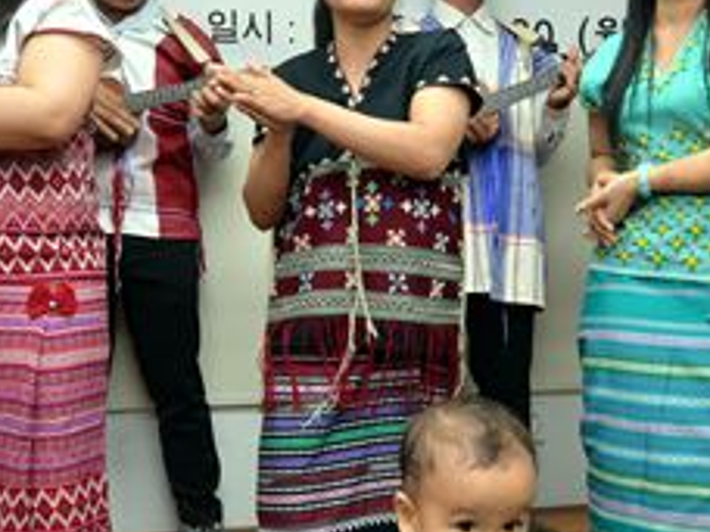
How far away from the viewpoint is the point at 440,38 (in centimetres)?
159

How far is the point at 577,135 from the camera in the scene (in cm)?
314

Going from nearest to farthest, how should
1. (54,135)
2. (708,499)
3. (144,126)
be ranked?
(54,135) < (708,499) < (144,126)

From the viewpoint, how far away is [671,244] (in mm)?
1783

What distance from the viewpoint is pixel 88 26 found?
1467 millimetres

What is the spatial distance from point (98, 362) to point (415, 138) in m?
0.65

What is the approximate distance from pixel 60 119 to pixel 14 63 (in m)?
0.13

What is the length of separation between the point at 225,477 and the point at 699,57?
1.81 m

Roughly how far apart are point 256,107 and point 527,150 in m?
1.50

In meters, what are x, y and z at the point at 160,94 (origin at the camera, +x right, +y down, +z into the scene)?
(-0.51, -0.45, 2.39)

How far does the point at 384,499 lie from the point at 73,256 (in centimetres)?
66

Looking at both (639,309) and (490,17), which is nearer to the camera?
(639,309)

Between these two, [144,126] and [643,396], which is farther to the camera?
[144,126]

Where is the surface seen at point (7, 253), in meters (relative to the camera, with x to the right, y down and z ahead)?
(-0.56, -0.02, 1.44)

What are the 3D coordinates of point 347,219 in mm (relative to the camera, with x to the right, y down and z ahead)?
(-20, -75, 1551)

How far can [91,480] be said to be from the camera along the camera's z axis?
155 cm

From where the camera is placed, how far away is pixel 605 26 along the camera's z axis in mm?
3096

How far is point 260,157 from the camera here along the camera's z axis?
1553mm

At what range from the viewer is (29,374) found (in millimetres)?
1442

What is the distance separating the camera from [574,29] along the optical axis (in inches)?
121

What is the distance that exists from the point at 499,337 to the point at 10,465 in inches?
64.7

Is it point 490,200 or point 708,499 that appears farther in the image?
point 490,200

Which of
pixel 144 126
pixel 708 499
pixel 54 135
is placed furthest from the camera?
pixel 144 126
